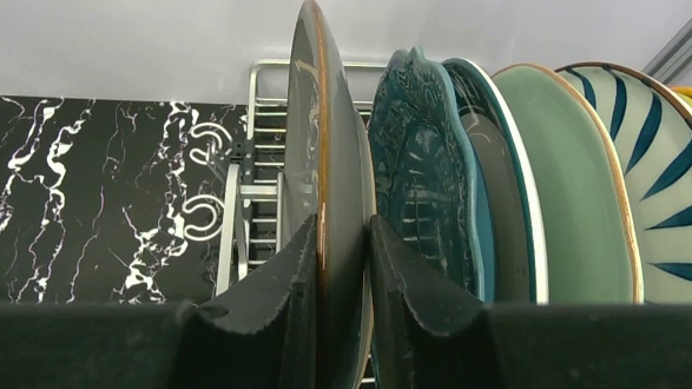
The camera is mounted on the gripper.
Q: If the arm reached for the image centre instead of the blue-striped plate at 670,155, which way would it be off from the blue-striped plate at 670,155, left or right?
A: left
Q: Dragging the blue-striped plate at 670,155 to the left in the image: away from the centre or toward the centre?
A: toward the centre
